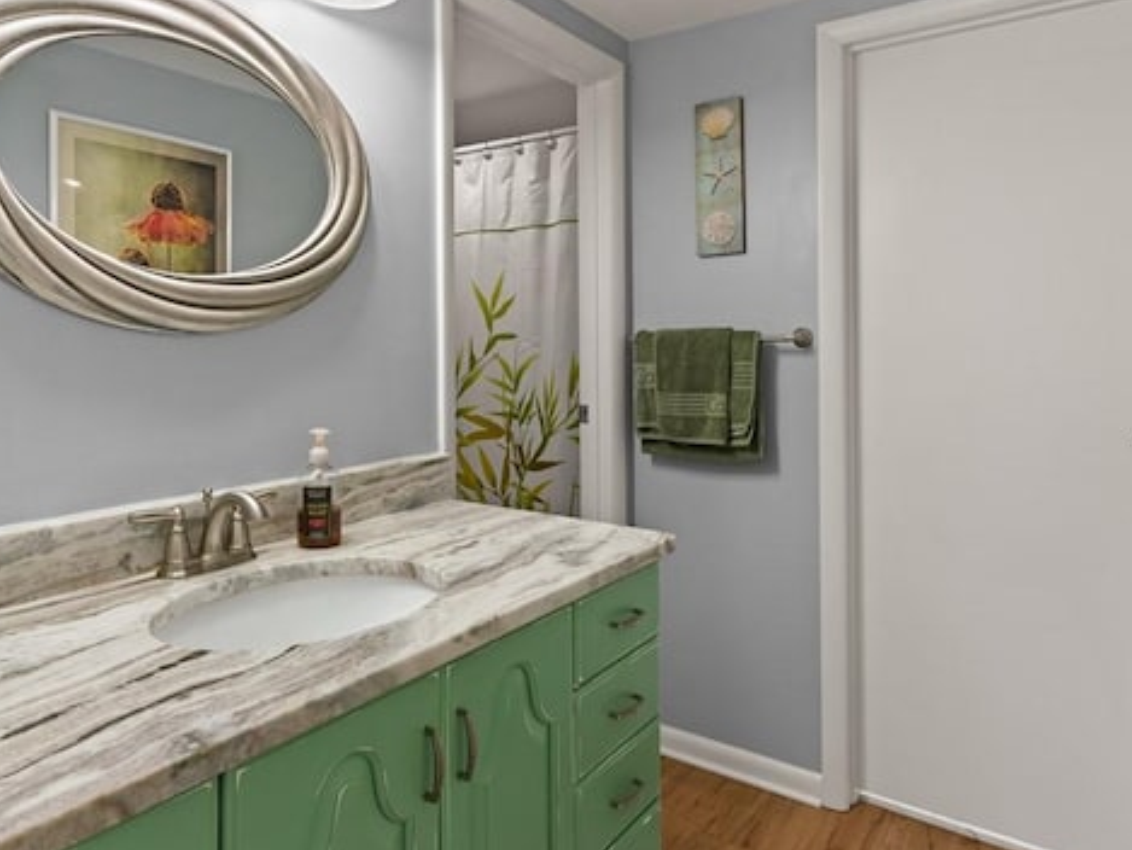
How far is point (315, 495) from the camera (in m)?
1.400
